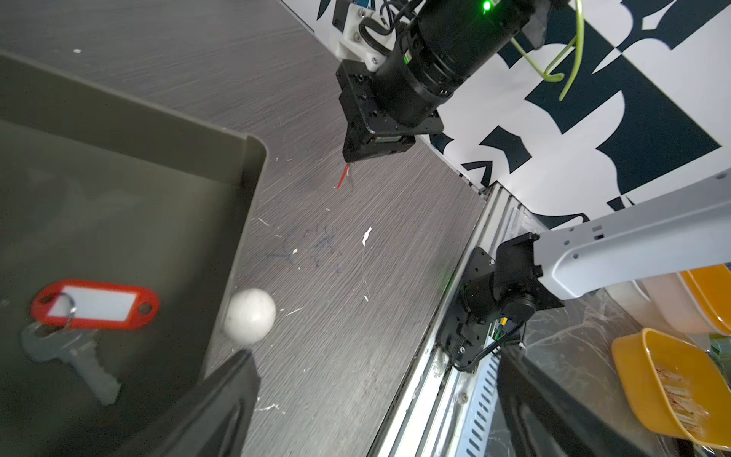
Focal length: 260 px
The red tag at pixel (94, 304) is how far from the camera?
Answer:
It's about 13.5cm away.
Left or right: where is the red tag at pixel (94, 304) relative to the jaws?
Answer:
Should be left.
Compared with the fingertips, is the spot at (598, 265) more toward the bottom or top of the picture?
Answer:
The spot at (598, 265) is nearer the top of the picture than the fingertips.
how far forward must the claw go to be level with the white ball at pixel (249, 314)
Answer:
4.0cm along the approach axis.
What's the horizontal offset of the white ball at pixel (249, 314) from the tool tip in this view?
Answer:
My estimate is 6.7cm to the left.
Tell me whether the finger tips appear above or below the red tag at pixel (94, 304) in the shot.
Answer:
The finger tips appear below the red tag at pixel (94, 304) in the shot.
